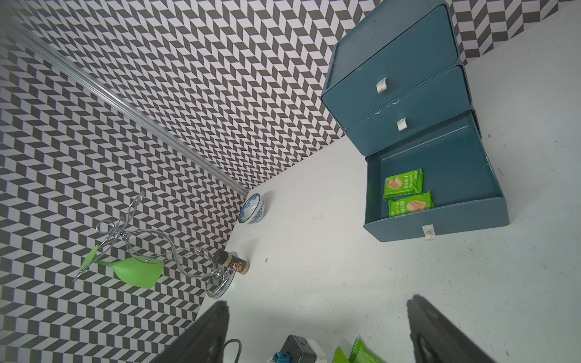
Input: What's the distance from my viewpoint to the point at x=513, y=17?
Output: About 397 millimetres
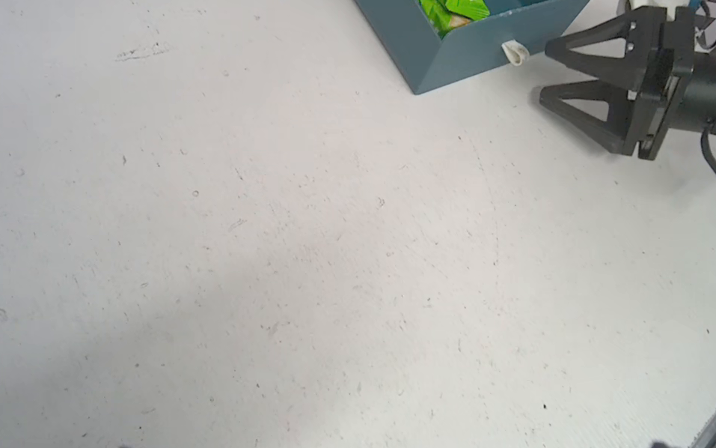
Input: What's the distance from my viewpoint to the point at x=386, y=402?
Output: About 310 millimetres
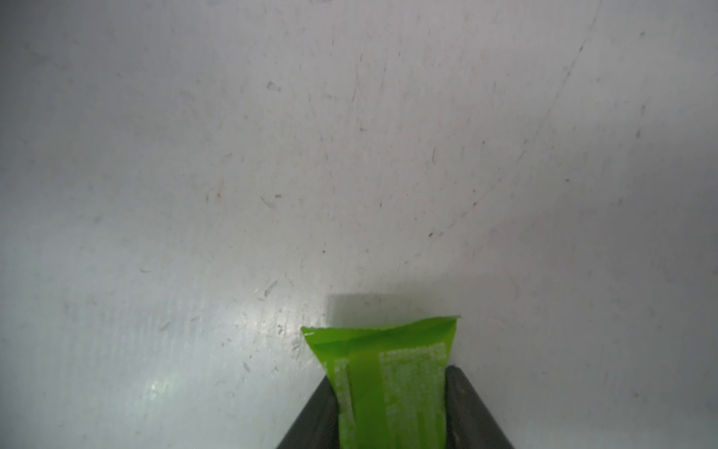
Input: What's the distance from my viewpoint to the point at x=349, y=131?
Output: About 97 millimetres
